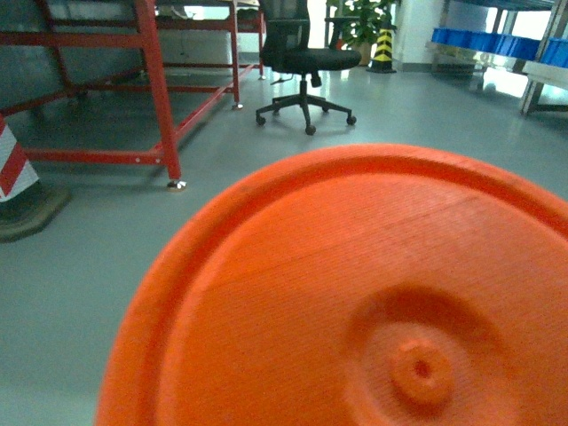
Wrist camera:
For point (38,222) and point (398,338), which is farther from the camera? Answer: point (38,222)
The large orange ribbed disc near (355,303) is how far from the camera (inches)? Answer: 3.7 inches
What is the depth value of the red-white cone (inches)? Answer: 48.2 inches
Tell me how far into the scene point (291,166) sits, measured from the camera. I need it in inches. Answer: 4.8 inches
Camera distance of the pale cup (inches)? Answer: no pale cup in this image
